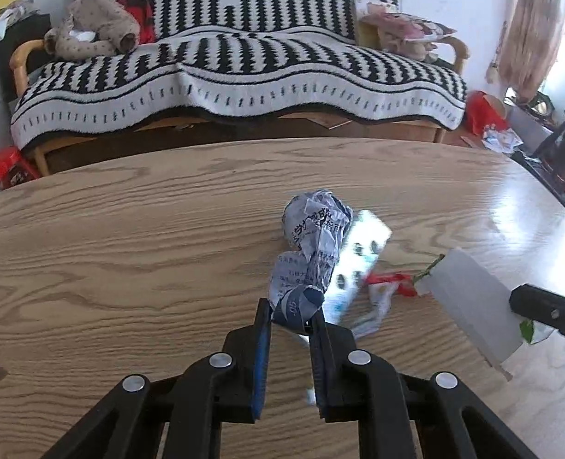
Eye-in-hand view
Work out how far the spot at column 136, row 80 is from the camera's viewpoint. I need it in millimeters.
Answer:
621 millimeters.
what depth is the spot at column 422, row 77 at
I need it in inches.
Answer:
31.4 inches.
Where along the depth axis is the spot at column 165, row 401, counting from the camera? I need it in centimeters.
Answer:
6.1 centimeters.
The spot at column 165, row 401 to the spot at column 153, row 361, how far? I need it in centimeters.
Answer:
12.2 centimeters.
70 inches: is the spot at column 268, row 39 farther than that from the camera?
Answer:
No.
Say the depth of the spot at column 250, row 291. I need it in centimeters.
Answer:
20.8 centimeters.
